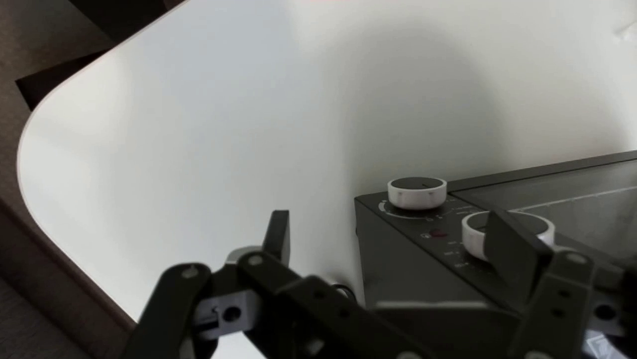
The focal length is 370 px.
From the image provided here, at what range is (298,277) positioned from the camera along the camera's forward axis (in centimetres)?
10.3

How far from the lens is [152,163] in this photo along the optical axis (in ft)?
0.941

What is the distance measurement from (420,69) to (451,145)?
0.258ft

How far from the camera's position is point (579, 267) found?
0.364 ft

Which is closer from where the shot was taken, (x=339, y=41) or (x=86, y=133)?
(x=86, y=133)

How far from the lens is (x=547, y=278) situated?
98 millimetres

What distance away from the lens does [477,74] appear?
0.352 metres

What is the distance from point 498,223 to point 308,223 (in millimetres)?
195

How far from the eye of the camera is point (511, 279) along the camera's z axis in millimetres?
138

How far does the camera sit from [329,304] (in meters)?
0.088

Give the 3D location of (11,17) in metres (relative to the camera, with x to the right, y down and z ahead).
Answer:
(-0.732, -0.388, 0.866)

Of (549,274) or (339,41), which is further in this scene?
(339,41)

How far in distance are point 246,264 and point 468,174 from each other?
0.303 meters

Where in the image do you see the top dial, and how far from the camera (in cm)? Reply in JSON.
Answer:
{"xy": [417, 195], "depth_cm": 25.0}

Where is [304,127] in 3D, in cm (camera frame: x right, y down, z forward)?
(-1.4, -4.7, 31.4)

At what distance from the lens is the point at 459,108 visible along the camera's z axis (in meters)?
0.351

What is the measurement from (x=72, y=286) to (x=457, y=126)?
957 millimetres

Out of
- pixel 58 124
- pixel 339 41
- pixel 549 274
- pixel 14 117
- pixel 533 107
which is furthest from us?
pixel 14 117
